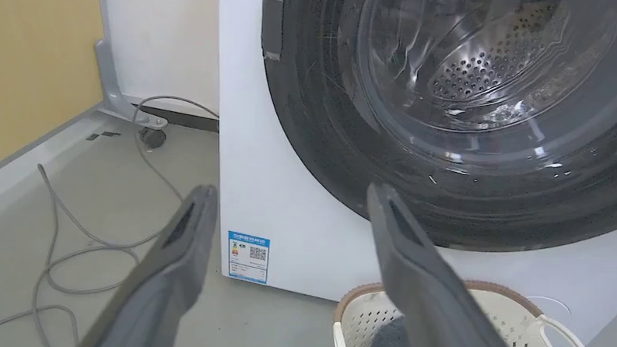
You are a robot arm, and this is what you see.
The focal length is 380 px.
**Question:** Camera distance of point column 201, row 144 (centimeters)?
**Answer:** roughly 108.1 centimetres

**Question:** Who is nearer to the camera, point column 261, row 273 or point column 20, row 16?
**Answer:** point column 261, row 273

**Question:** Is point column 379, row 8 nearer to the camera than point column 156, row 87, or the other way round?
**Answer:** point column 379, row 8

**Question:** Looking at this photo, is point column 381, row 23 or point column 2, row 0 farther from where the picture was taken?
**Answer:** point column 2, row 0

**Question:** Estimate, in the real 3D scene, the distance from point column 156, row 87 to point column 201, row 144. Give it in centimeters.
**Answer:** roughly 22.2 centimetres

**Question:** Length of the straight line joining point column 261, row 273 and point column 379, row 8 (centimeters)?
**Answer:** roughly 44.5 centimetres

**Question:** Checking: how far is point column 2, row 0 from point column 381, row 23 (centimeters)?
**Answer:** roughly 75.4 centimetres

